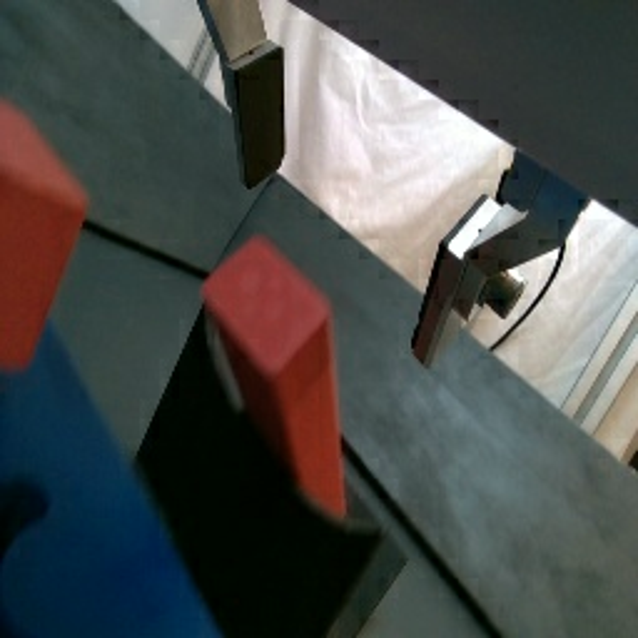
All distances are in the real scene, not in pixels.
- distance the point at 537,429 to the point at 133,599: 16.4 inches
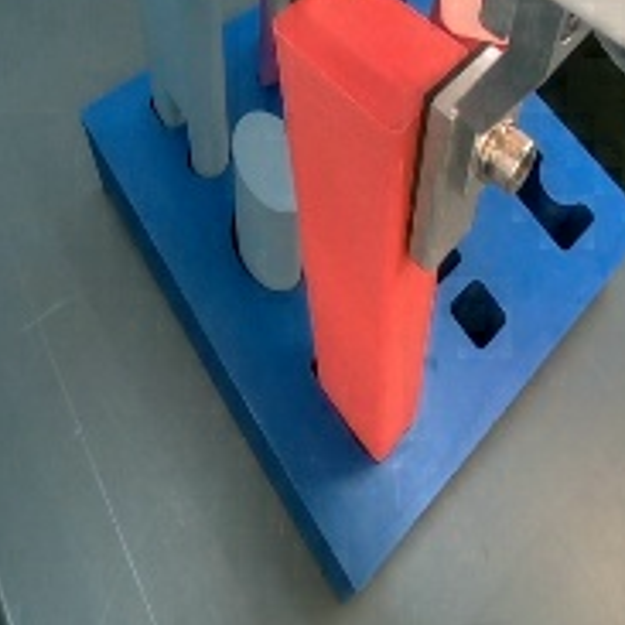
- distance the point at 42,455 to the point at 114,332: 2.3 inches
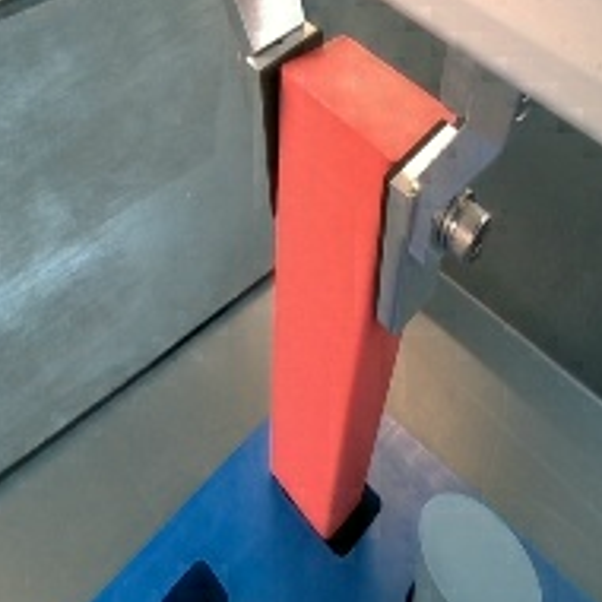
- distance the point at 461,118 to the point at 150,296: 11.3 inches
